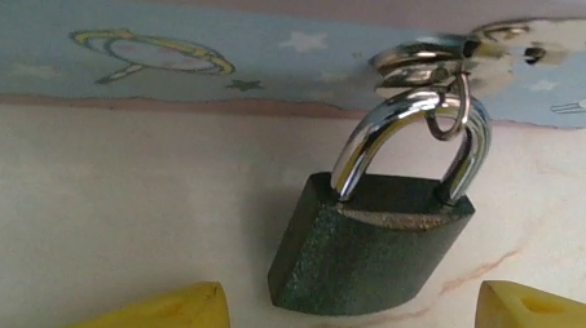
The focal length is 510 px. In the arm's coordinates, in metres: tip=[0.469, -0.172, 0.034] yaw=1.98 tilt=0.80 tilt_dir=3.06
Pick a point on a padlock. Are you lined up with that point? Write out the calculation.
Padlock: pixel (366, 236)
Spot straight below the gripper: (350, 308)
Offset right in the image ≈ -0.003 m
Offset up in the image ≈ 0.013 m
Image right, in the arm's axes = (cos(yaw), sin(yaw)) = (cos(1.98), sin(1.98)) = (-0.398, 0.917)
Image up, in the arm's axes = (-sin(yaw), cos(yaw)) = (-0.917, -0.398)
Move = offset right · image right + offset up · image up = -0.003 · (-0.398, 0.917) + 0.013 · (-0.917, -0.398) = (-0.011, -0.008) m
Goal = tip + move = (0.469, -0.172) + (-0.011, -0.008) = (0.458, -0.180) m
Distance to move = √((-0.011)² + (-0.008)²) = 0.014 m
Lined up (within 0.02 m)? 0.014 < 0.02, so yes
